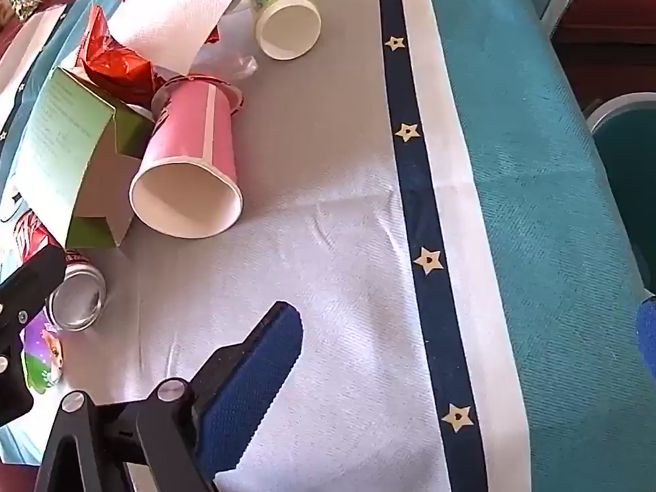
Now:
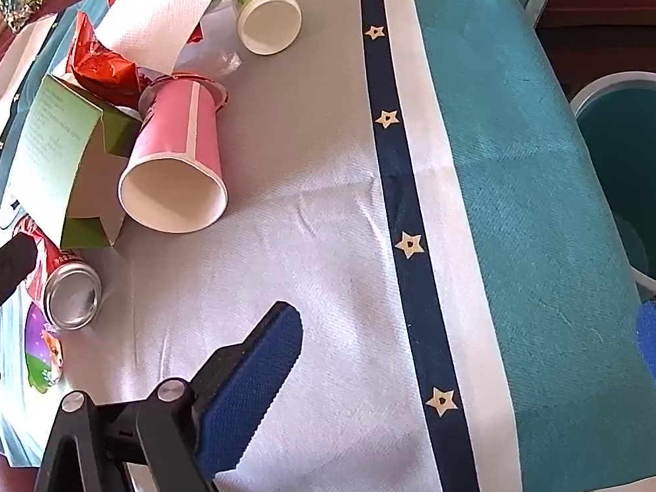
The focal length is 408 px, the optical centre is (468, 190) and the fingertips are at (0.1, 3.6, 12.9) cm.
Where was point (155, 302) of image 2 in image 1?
[162, 307]
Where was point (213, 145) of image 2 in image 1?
[229, 150]
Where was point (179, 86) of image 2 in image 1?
[195, 87]
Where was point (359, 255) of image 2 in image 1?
[377, 268]
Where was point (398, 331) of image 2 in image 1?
[415, 346]
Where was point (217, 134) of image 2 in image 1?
[233, 138]
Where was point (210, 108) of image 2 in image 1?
[226, 111]
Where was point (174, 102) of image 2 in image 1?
[190, 104]
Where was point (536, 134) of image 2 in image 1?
[555, 152]
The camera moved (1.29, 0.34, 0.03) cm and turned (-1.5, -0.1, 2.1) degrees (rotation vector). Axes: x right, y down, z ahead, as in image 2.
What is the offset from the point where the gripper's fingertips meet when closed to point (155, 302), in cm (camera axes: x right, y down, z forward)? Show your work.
Same point in image 1: (162, 307)
Lens distortion: too large to triangulate
Depth ≈ 20.3 cm
Right of the camera ≈ -20.8 cm
Down from the camera ≈ 7.4 cm
From the fingertips = (right, down, depth) - fingertips = (-20.8, 7.4, 20.3) - (0.1, 3.6, 12.9) = (-20.9, 3.8, 7.4) cm
Between the fingers? no
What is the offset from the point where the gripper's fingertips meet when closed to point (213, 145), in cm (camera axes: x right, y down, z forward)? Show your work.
Same point in image 1: (229, 150)
Lens distortion: too large to triangulate
Depth ≈ 22.0 cm
Right of the camera ≈ -16.1 cm
Down from the camera ≈ -2.8 cm
From the fingertips = (right, down, depth) - fingertips = (-16.1, -2.8, 22.0) - (0.1, 3.6, 12.9) = (-16.2, -6.4, 9.1) cm
Between the fingers? no
